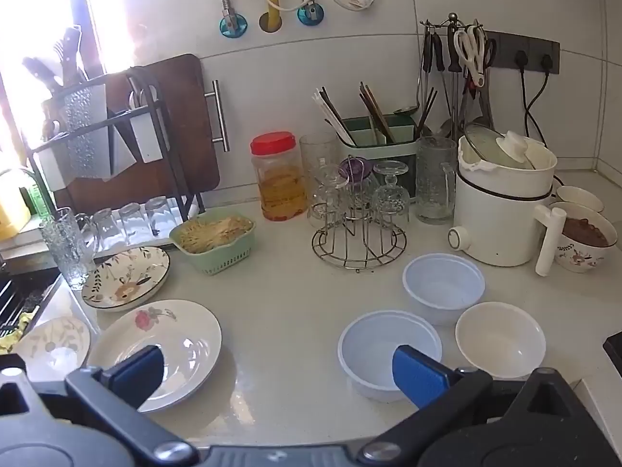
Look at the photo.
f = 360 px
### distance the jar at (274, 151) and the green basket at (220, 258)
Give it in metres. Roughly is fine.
0.24 m

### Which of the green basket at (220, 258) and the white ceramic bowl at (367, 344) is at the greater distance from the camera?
the green basket

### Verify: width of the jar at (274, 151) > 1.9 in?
yes

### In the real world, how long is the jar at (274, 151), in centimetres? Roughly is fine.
18 cm

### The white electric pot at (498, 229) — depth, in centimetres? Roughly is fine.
47 cm

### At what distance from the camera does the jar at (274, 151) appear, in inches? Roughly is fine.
27 in

